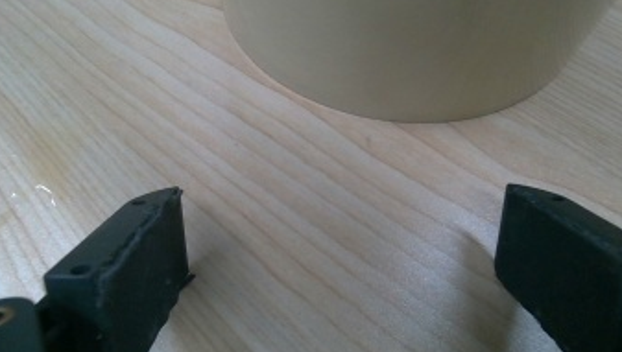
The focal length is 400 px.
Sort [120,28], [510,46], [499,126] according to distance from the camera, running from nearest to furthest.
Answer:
[510,46]
[499,126]
[120,28]

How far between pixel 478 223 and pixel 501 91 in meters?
0.04

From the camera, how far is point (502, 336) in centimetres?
9.3

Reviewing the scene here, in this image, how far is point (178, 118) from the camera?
124mm

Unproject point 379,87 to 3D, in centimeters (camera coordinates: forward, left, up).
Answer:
(11.3, -1.9, 2.5)

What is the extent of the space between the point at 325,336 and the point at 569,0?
9.7 centimetres

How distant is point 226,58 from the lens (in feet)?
0.45

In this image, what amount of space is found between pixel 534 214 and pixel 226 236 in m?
0.07

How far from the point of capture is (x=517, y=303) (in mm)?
97

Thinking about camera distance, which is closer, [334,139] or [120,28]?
[334,139]

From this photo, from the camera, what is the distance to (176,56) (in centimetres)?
13.7

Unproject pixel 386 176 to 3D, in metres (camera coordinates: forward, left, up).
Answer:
(0.114, -0.021, 0.000)

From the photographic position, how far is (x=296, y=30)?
0.359 feet

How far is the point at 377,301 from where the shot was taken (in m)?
0.10

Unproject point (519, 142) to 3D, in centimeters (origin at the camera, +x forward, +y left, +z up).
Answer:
(12.0, -6.2, 1.0)

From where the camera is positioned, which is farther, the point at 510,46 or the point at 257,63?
the point at 257,63

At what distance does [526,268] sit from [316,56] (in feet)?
0.24

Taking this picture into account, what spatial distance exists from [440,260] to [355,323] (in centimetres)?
2.7

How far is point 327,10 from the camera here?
0.10 m

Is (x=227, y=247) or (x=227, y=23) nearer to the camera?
(x=227, y=247)

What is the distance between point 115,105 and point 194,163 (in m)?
0.04

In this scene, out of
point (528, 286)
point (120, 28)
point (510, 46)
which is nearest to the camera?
point (528, 286)

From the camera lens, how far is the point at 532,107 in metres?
0.13
